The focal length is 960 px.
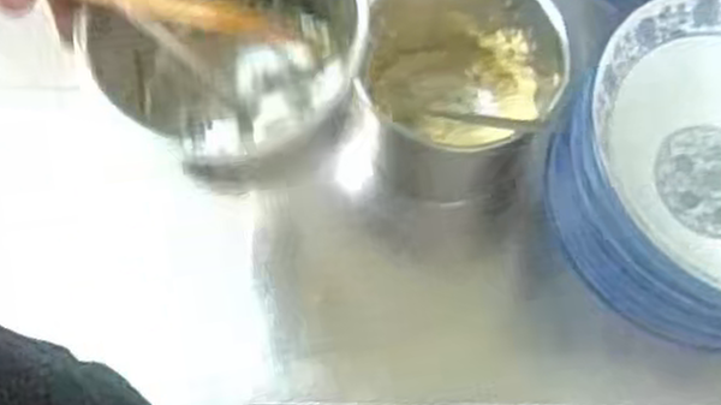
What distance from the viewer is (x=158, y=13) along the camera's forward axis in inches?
18.43

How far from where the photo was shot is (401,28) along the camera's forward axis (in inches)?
26.46

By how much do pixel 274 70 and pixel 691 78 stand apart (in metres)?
0.26

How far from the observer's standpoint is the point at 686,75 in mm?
595

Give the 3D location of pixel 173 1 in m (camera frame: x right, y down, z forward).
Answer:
(-0.089, -0.095, 0.465)

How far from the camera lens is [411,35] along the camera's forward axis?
0.68m

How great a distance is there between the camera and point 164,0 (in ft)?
1.52

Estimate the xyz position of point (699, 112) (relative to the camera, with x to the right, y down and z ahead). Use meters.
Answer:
(0.207, -0.054, 0.596)

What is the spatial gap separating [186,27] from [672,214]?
11.72 inches

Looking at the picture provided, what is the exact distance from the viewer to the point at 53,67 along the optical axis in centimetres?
160.8

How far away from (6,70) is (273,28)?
4.006 feet

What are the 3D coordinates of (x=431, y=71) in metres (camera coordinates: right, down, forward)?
(0.051, -0.094, 0.703)

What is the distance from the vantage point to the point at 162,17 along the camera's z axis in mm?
470

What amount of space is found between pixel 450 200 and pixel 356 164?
0.10m

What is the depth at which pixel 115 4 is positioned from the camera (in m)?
0.46

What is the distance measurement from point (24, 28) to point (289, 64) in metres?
1.18

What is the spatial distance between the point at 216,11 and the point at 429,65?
0.817 feet

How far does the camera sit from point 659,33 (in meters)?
0.57
